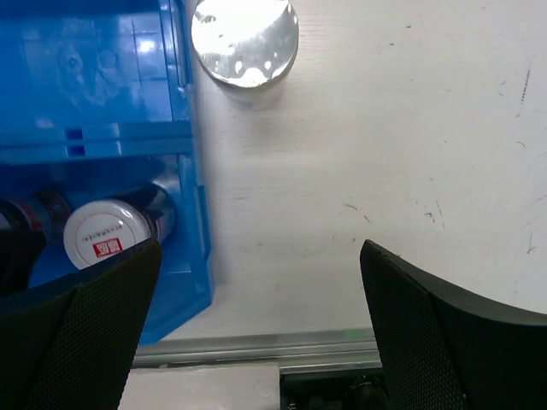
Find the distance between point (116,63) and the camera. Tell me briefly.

Its depth is about 31.1 cm.

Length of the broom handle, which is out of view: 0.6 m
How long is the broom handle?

0.6 m

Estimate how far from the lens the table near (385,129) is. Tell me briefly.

The depth is 33.5 cm.

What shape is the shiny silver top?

Round, like a disc

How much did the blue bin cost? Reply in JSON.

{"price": null, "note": "can't tell from the photo"}

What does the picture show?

A robot gripper's dark jaws are above a pale, scuffed surface with a blue plastic bin holding bottles and a silver-topped round container nearby.

